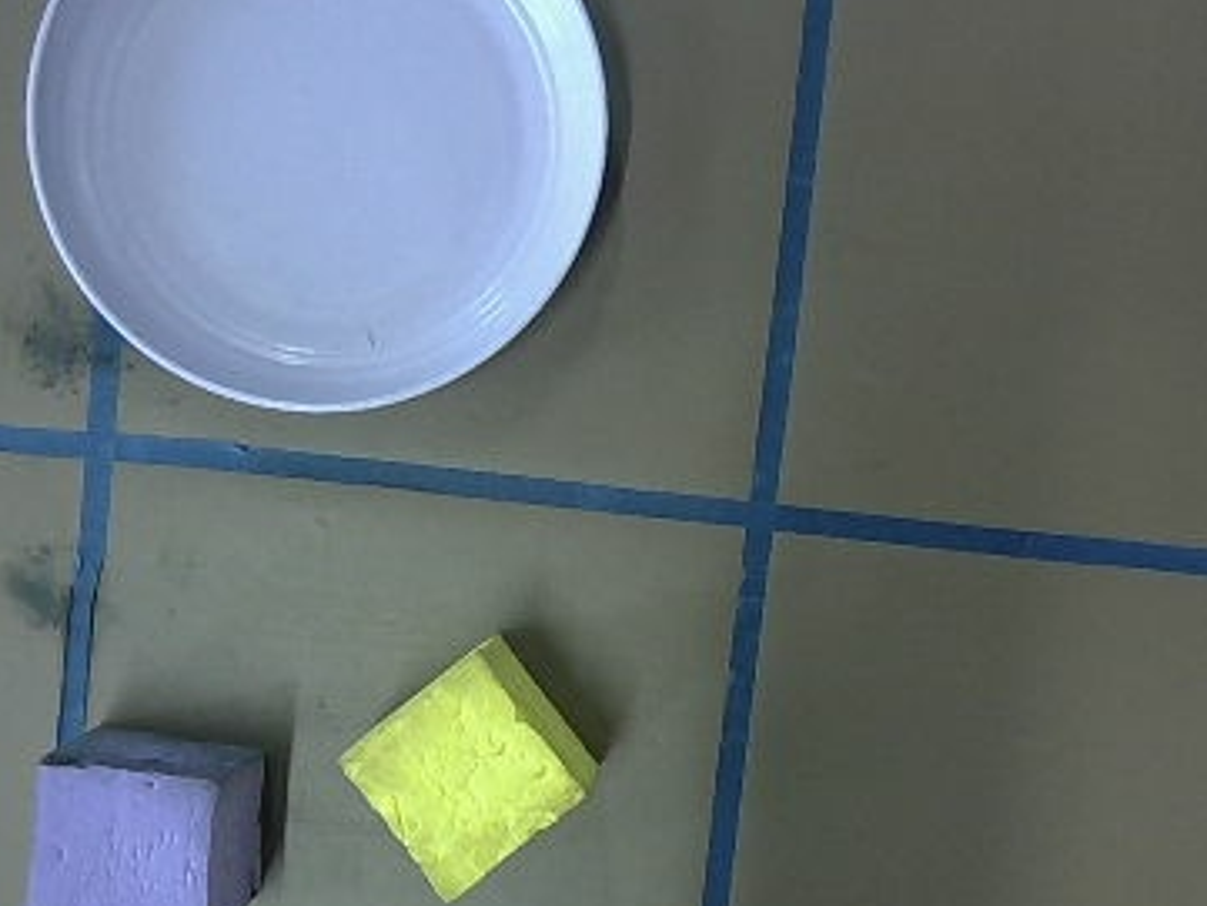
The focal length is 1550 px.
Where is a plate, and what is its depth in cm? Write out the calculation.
Pixel: (319, 78)
Endpoints: (28, 118), (603, 118)
Apparent size = 603 - 28 = 575 px
Real size: about 19.7 cm
Depth = focal length * real size / apparent size = 1550 * 19.7 / 575 = 53.1 cm
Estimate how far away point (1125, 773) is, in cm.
56.7
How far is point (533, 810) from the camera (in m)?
0.506
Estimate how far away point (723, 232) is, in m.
0.557
